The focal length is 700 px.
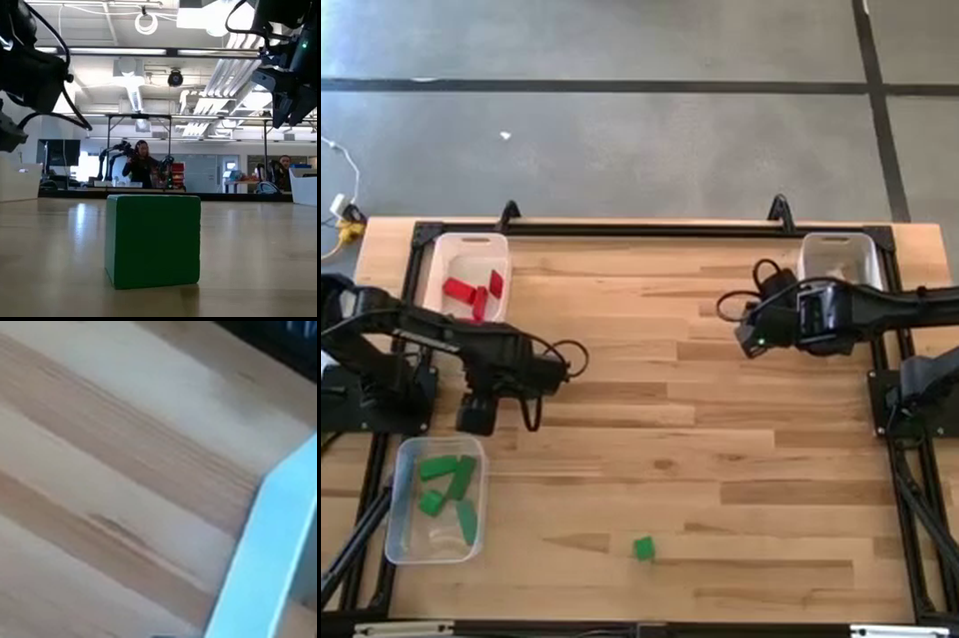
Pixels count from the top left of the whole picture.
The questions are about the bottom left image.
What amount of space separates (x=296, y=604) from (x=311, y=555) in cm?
3.7

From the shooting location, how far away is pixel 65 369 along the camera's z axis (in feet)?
1.041

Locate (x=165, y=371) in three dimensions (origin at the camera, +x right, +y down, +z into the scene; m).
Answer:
(0.001, -0.050, 0.343)

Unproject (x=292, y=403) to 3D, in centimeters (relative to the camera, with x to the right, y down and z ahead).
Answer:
(6.1, -3.5, 36.9)

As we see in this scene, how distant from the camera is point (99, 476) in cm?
30.4

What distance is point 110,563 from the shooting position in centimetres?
29.0

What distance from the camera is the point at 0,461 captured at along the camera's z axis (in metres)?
0.285

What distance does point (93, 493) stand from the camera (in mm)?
299

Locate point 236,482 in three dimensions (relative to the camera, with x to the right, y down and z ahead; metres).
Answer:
(0.033, 0.002, 0.336)

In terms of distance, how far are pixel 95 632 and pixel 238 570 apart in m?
0.066

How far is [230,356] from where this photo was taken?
36.4 cm

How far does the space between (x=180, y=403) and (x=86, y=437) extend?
0.053 m

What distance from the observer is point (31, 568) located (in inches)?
10.74

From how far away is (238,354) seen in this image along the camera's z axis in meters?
0.366

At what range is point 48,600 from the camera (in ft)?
0.889
